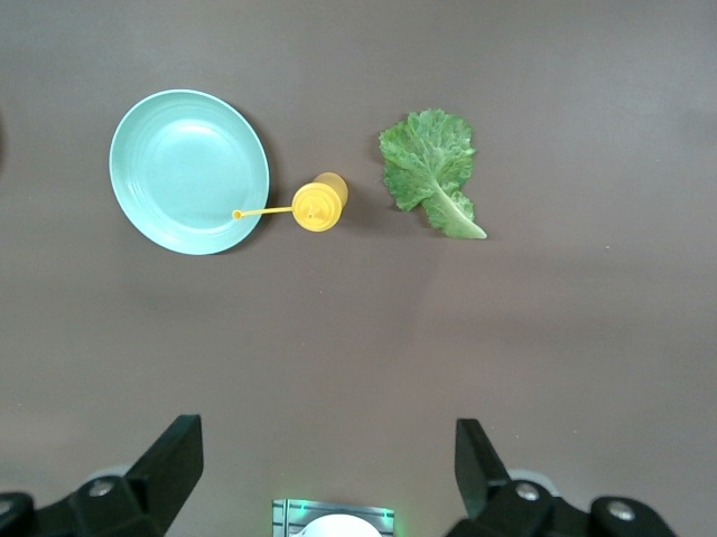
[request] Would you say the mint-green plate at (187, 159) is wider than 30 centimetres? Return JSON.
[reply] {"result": false}
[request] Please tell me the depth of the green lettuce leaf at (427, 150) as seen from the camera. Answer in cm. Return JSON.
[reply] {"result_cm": 51.8}
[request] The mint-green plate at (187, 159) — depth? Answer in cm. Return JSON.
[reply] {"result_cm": 54.3}
